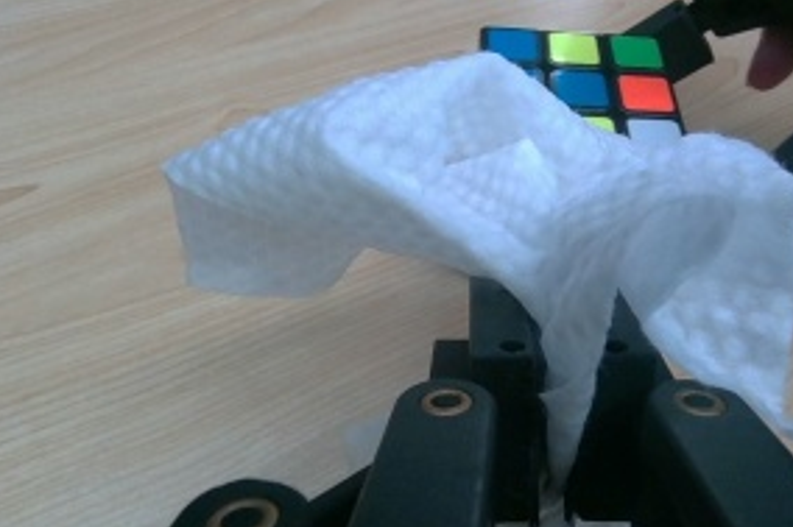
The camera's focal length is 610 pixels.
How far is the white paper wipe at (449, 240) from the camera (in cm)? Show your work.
Physical size ≈ 10.3 cm
Edges: (195, 151), (787, 359)
Apparent size = √((787 − 195)² + (359 − 151)²) = 627 px
Depth = focal length × physical size ÷ apparent size = 610 × 10.3 ÷ 627 = 10.0 cm
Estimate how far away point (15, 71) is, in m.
0.244
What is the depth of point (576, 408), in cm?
8.1
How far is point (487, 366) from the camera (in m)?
0.082
